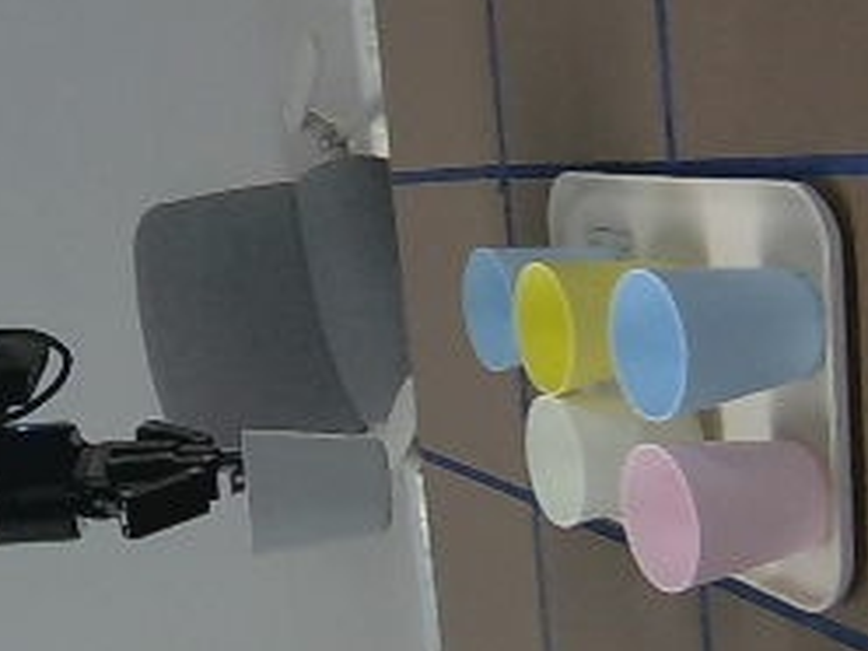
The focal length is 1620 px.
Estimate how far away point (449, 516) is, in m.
1.375
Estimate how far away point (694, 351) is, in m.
0.770
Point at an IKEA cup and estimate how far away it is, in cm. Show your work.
Pixel: (565, 292)
Edge pixels: (565, 394), (574, 262)
Span in the image = √((574 - 565)² + (394 - 262)²) = 132 px
Physical span ≈ 7.4 cm
Distance from the camera = focal length · physical span / span in the image = 1620 · 7.4 / 132 = 90.8 cm
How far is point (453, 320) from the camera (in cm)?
130.3
